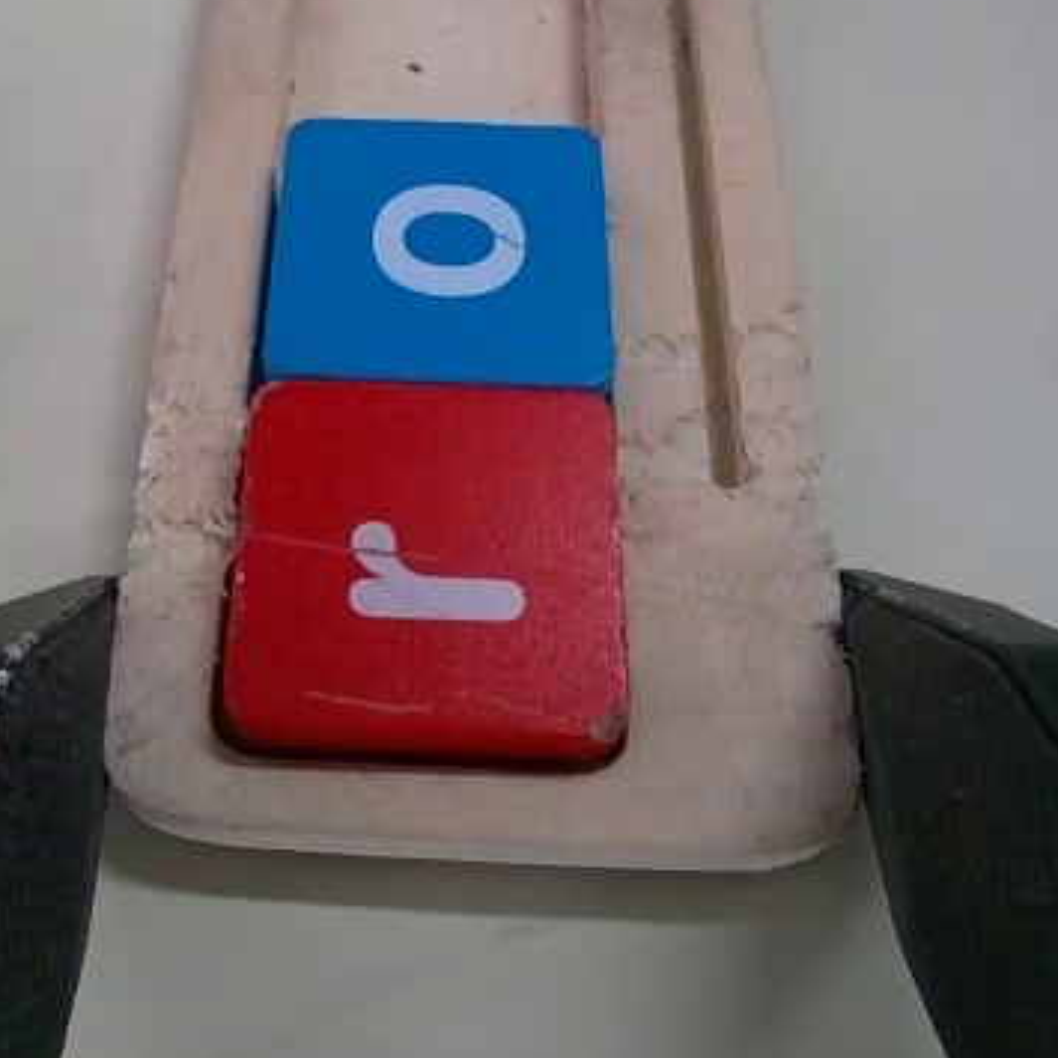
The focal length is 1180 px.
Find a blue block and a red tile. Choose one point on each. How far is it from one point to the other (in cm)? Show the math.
Blue block: at (436, 242), depth ≈ 10.8 cm
Red tile: at (430, 576), depth ≈ 9.5 cm
Difference in the image plane ≈ 3.0 cm
Depth difference = 10.8 - 9.5 = 1.3 cm
Straight-line distance = √(difference in the image plane² + depth difference²) = √(3.0² + 1.3²) = 3.3 cm
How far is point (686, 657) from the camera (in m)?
0.096
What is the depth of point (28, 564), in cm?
10.6
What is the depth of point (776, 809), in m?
0.091
